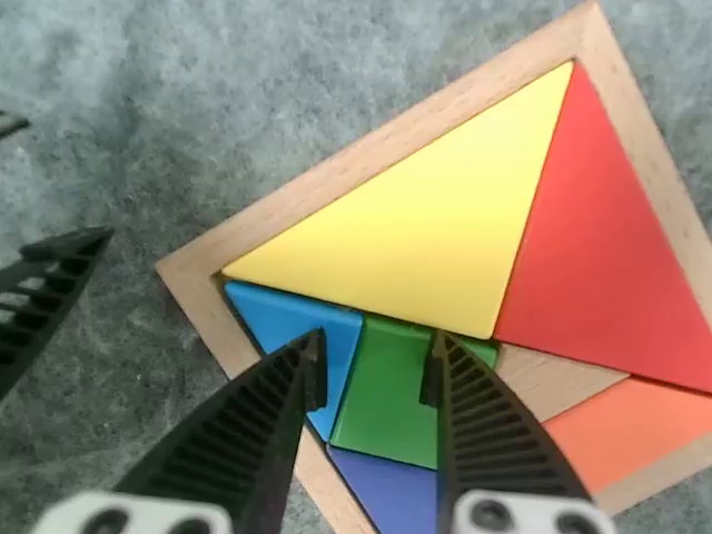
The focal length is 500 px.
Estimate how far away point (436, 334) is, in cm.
12.2
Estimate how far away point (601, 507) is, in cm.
13.8
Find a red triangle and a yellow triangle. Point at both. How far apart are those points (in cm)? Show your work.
Red triangle: pixel (599, 294), depth: about 12.6 cm
Yellow triangle: pixel (418, 245), depth: about 12.4 cm
Gap in the image plane: about 4.7 cm
Depth gap = 12.6 - 12.4 = 0.2 cm
Total distance = sqrt(gap in the image plane^2 + depth gap^2) = sqrt(4.7^2 + 0.2^2) = 4.7 cm
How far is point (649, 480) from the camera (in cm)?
13.7
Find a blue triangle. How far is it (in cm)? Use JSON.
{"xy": [278, 317], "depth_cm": 12.7}
